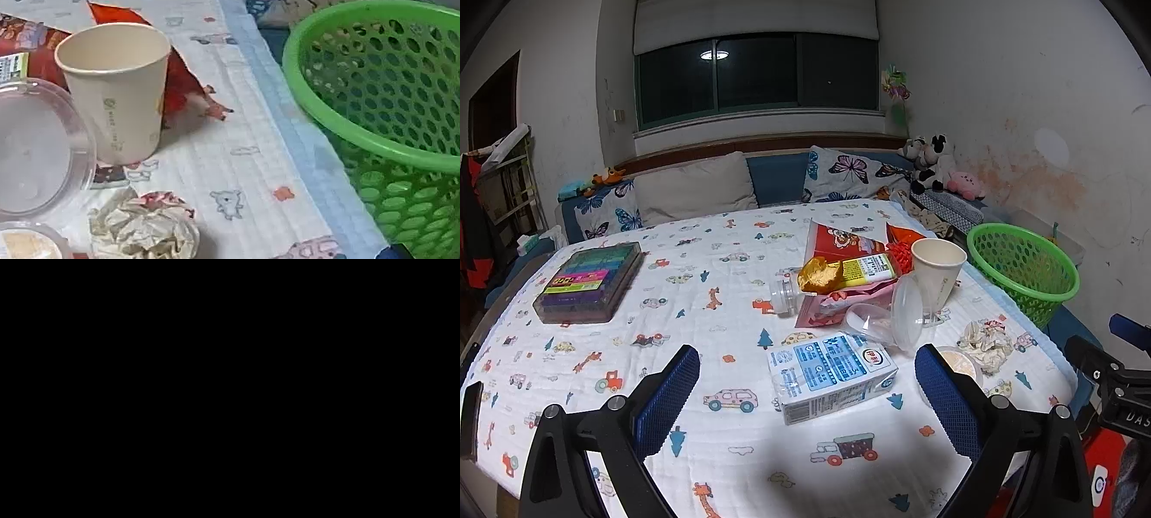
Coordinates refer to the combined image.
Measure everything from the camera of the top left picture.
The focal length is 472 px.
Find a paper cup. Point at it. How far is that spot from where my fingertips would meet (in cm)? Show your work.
Where the fingertips would meet: at (186, 245), depth ≈ 12.9 cm
Paper cup: at (118, 93), depth ≈ 29.2 cm
Ahead = object depth − fingertip depth = 29.2 − 12.9 = 16.3 cm
Right of the fingertips ≈ -4.1 cm
Down from the fingertips ≈ -5.0 cm
Distance = √(ahead² + right² + down²) = √(16.3² + (-4.1)² + (-5.0)²) = 17.5 cm
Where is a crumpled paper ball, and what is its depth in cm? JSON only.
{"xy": [144, 243], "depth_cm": 22.0}
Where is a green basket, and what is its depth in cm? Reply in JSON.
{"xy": [423, 111], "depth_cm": 51.7}
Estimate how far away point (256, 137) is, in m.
0.36
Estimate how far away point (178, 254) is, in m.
0.23
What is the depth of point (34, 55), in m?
0.33
